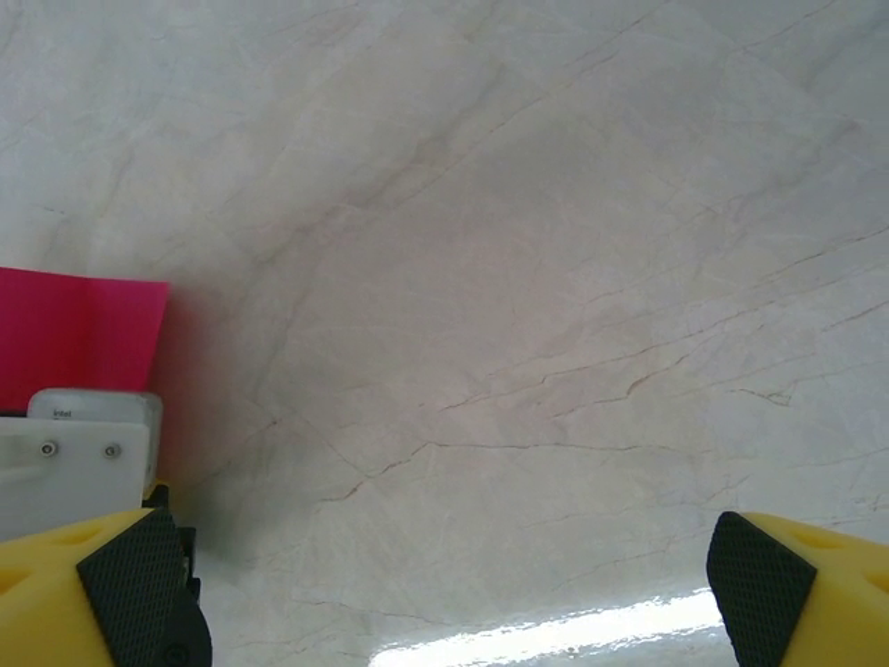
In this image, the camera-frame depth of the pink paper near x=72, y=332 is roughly 28.2cm.
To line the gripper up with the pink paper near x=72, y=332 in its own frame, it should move 19.2cm left and 5.1cm down.
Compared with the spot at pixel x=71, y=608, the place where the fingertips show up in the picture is higher.
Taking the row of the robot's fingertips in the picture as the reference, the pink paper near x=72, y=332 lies above it.
